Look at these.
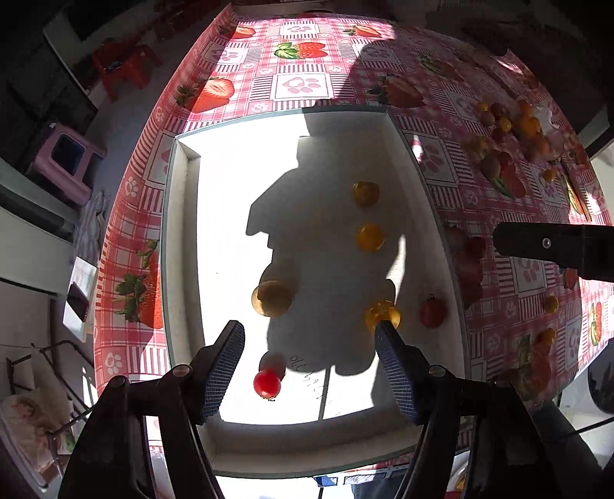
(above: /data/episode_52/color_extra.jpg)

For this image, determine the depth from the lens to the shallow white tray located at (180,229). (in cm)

18.5 cm

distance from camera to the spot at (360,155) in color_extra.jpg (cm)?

20.7 cm

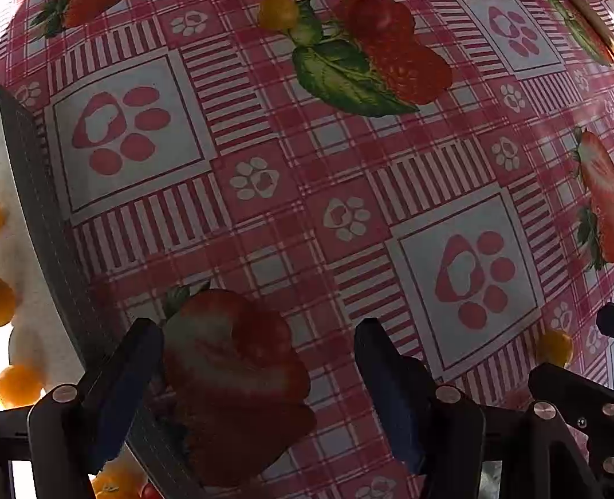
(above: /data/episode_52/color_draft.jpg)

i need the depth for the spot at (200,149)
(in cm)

13.9 cm

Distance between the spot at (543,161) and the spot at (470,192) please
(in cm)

6.3 cm

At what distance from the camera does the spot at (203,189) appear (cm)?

13.7 cm

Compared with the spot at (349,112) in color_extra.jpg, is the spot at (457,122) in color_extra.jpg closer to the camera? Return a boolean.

False

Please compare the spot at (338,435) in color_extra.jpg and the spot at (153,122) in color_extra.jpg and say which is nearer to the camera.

The spot at (338,435) in color_extra.jpg

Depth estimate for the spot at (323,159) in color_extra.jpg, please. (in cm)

20.4 cm

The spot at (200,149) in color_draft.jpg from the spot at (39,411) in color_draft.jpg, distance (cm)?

11.5 cm

